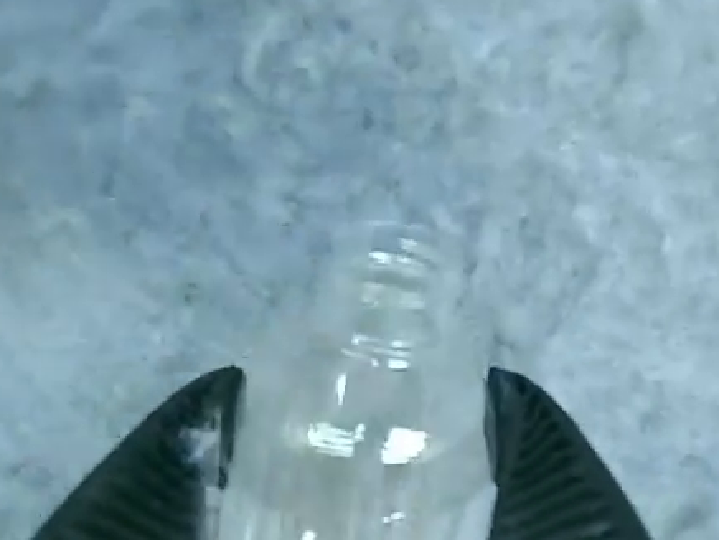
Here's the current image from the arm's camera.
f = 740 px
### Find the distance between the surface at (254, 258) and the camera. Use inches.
5.2

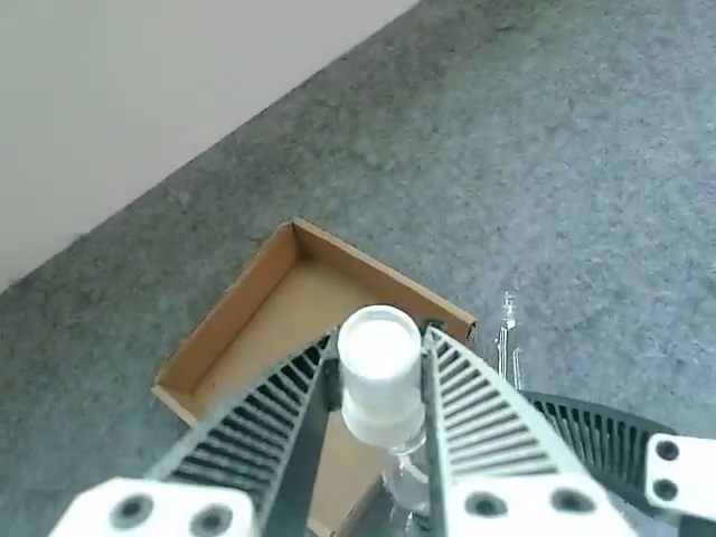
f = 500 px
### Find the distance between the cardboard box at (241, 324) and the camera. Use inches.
14.9

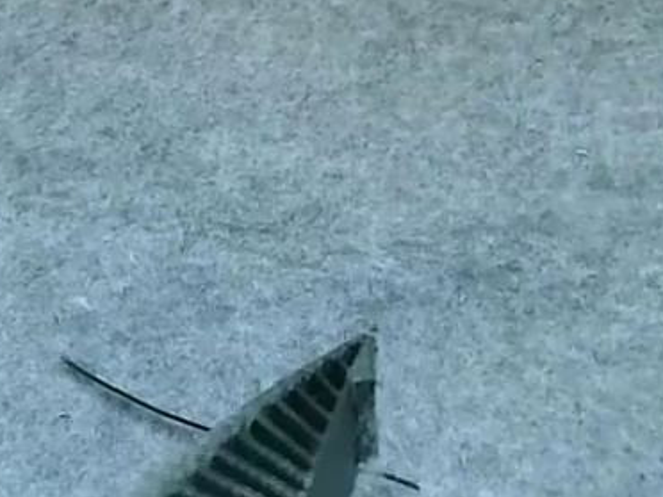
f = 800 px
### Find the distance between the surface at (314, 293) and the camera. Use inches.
9.1

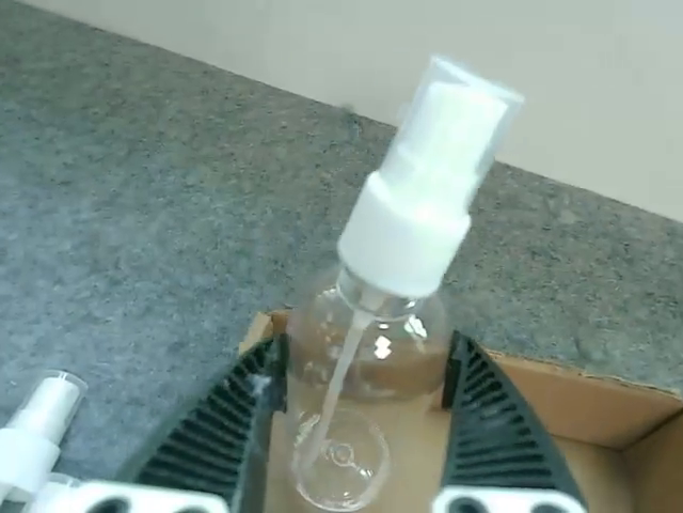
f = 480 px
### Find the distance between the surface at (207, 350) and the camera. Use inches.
8.2

